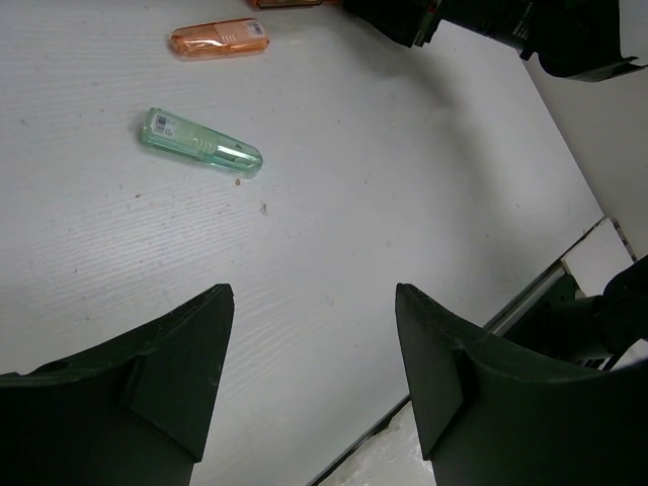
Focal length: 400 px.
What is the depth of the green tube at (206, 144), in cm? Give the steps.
Real size ≈ 8.4 cm
Opposite edges: (143, 124), (262, 163)
Size in pixels = √((262 - 143)² + (163 - 124)²) = 125 px
Depth = focal length · real size / size in pixels = 400 · 8.4 / 125 = 26.9 cm
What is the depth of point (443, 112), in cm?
46.9
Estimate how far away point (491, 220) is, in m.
0.454
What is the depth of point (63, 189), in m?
0.231
